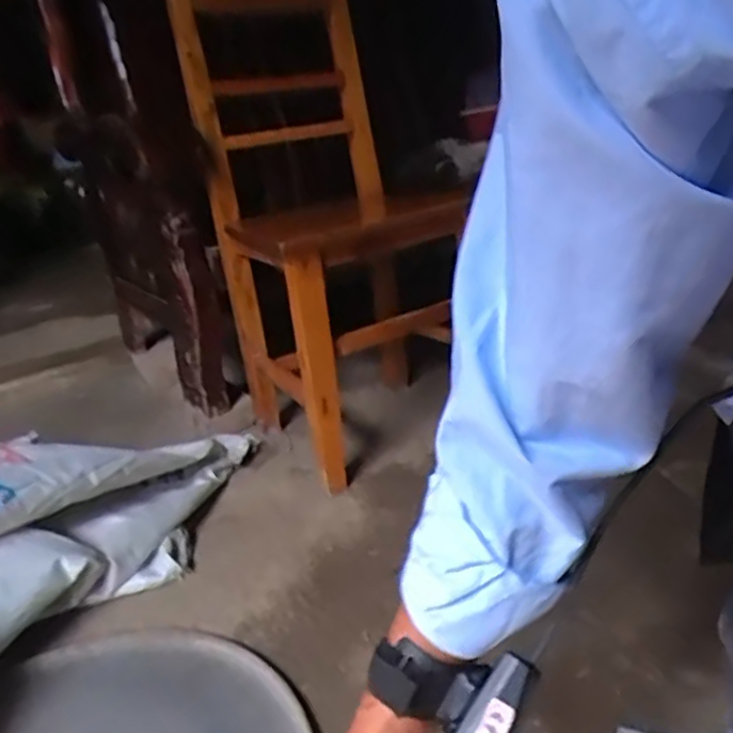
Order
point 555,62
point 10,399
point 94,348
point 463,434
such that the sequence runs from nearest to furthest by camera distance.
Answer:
point 555,62, point 463,434, point 10,399, point 94,348

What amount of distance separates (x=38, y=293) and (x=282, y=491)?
197.4 cm

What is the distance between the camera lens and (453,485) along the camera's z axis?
0.41 metres

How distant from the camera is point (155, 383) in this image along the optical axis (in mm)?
1476

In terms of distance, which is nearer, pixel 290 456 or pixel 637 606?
pixel 637 606

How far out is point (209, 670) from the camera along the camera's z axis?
28.41 inches

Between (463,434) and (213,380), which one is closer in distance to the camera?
(463,434)

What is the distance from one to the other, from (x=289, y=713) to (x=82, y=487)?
39.4 cm

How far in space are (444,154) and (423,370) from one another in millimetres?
801

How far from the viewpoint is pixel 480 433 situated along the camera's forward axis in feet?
1.27

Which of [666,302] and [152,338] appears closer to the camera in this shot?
[666,302]

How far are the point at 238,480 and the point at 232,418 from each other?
0.20 m

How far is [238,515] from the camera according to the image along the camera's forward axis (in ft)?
3.34

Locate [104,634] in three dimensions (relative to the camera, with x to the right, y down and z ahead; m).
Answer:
(-0.294, 0.300, 0.795)

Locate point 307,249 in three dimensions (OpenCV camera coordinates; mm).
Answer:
(-77, -155, 927)

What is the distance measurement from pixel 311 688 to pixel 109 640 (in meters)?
0.24

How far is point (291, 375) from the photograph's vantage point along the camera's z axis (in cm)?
127.3

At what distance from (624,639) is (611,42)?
2.118ft

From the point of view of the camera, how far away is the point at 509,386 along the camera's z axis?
1.225 ft

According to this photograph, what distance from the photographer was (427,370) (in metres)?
1.39

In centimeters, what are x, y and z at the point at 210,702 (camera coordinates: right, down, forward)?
(-14.9, 32.2, 68.1)

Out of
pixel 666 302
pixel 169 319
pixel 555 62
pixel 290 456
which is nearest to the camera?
pixel 555 62

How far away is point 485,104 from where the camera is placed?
1984 millimetres
